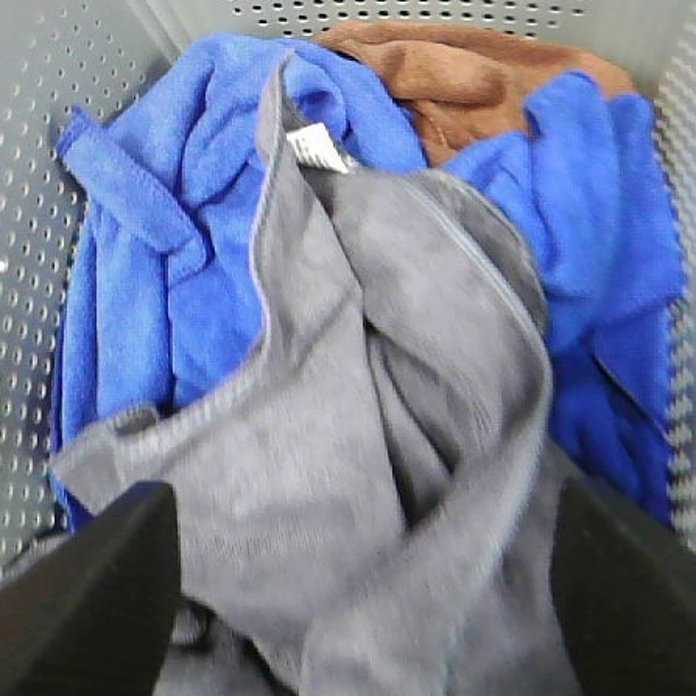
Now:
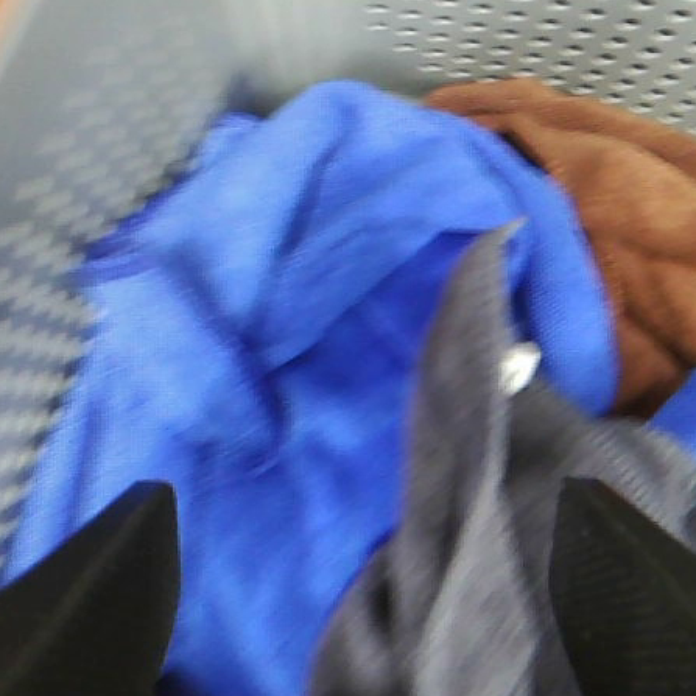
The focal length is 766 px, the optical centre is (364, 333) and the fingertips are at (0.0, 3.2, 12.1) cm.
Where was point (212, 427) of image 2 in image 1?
[160, 237]
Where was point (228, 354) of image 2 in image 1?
[154, 186]
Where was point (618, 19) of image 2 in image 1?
out of view
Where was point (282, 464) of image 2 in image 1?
[213, 259]
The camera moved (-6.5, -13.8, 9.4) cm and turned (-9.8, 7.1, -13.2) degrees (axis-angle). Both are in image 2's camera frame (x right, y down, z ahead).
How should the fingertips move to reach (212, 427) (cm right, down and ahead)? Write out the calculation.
Match in image 1: (160, 237)
Lens distortion: small
Corrected for the turn = (160, 237) rotated by (9.8, -7.1, 13.2) degrees = (90, 33)
Shift in y = 33 − 427 = -394 px
Pixels from centre = 33 − 333 = -300 px
Depth = (focal length × move down − pixels from centre × move ahead) ÷ shift = (766 × (-13.8) − (-300) × 9.4) ÷ (-394) = (-10570.8 − (-2820)) ÷ (-394) = -7750.8 ÷ (-394) = 19.7 cm
Right of the camera = (x − centre x) × depth ÷ focal length = (212 − 364) × 19.7 ÷ 766 = -3.9 cm
Down from the camera = (y − centre y) × depth ÷ focal length = (427 − 333) × 19.7 ÷ 766 = 2.4 cm
Offset = (right, down, depth) − fingertips = (-3.9, 2.4, 19.7) − (0.0, 3.2, 12.1) = (-3.9, -0.8, 7.6) cm
Between the fingers? no
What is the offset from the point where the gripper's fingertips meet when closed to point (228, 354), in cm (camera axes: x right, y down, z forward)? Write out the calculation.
Match in image 1: (154, 186)
Lens distortion: small
Corrected for the turn = (154, 186) rotated by (9.8, -7.1, 13.2) degrees = (93, -26)
Shift in y = -26 − 354 = -380 px
Pixels from centre = -26 − 333 = -359 px
Depth = (focal length × move down − pixels from centre × move ahead) ÷ shift = (766 × (-13.8) − (-359) × 9.4) ÷ (-380) = (-10570.8 − (-3374.6)) ÷ (-380) = -7196.2 ÷ (-380) = 18.9 cm
Right of the camera = (x − centre x) × depth ÷ focal length = (228 − 364) × 18.9 ÷ 766 = -3.4 cm
Down from the camera = (y − centre y) × depth ÷ focal length = (354 − 333) × 18.9 ÷ 766 = 0.5 cm
Offset = (right, down, depth) − fingertips = (-3.4, 0.5, 18.9) − (0.0, 3.2, 12.1) = (-3.4, -2.7, 6.8) cm
Between the fingers? no
